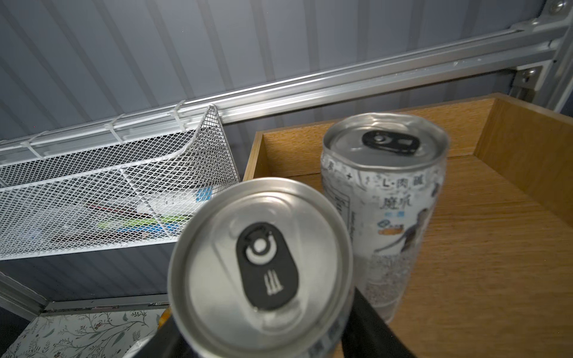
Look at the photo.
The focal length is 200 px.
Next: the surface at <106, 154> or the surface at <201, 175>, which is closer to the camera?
surface at <201, 175>
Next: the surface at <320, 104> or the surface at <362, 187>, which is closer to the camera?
surface at <362, 187>
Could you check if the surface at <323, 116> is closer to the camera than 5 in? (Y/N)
N
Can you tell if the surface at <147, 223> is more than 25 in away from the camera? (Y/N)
N
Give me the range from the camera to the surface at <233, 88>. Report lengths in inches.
11
